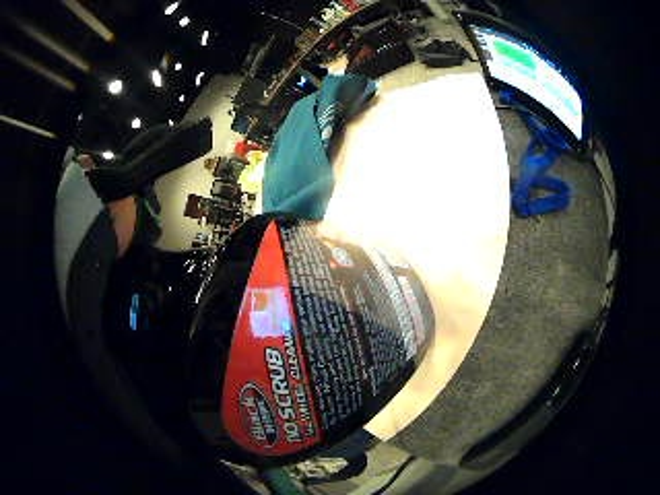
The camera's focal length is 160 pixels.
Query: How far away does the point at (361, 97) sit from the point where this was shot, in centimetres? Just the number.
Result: 17.7
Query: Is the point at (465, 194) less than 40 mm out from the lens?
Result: no
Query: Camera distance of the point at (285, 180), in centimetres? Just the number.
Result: 25.6
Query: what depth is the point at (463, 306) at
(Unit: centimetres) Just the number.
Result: 8.2
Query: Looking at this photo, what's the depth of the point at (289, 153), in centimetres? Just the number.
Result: 24.1
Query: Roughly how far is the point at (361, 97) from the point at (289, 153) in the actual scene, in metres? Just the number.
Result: 0.148
